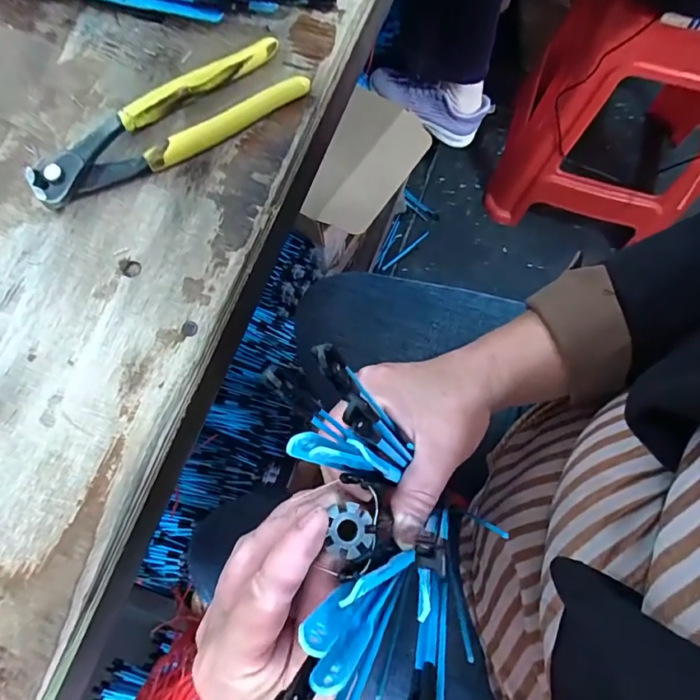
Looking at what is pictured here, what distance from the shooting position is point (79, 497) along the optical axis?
0.739 ft

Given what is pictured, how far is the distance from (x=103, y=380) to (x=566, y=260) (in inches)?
42.73

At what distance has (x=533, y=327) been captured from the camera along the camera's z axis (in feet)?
0.891

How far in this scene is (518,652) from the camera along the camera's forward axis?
0.281 meters

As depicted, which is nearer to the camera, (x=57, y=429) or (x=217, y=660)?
(x=217, y=660)

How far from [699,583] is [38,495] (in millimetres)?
281

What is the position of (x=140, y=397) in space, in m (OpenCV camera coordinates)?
(-0.107, 0.024, 0.238)

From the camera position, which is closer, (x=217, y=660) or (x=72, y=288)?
(x=217, y=660)

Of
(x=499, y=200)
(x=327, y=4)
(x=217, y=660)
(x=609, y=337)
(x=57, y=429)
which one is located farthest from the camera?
(x=499, y=200)

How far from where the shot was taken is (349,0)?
1.002 ft

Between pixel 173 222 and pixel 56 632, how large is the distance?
20.9 cm

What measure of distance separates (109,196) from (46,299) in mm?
69

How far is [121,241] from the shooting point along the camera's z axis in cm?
26.3

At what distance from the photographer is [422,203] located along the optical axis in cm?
117.1

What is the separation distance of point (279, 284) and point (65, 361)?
614 mm

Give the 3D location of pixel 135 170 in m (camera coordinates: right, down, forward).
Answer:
(-0.125, -0.105, 0.270)

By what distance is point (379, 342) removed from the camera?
42.2 centimetres

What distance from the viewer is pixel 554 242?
110.2cm

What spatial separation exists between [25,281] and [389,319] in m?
0.274

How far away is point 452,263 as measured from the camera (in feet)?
3.643

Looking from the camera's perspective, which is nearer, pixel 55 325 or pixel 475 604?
pixel 55 325

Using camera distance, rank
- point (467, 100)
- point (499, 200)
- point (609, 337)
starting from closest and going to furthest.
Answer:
point (609, 337) → point (467, 100) → point (499, 200)

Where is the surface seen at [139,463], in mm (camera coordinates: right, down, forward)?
(-104, 56, 229)
